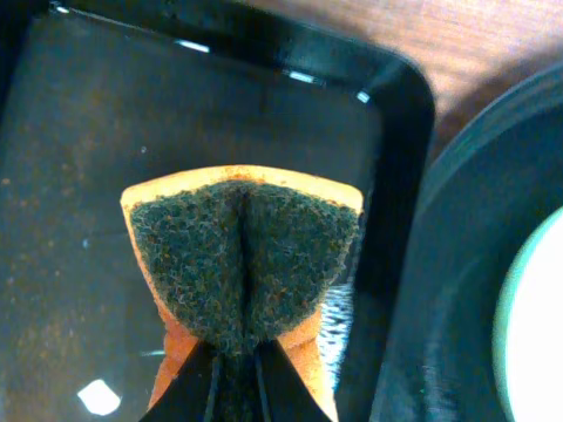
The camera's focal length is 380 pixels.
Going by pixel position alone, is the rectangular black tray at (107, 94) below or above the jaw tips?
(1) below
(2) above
2
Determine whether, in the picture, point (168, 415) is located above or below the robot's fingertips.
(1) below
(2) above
1
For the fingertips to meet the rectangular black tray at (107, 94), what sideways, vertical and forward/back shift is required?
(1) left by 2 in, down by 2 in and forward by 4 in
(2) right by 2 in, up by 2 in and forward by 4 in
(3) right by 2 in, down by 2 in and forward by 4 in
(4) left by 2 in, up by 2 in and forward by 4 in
4
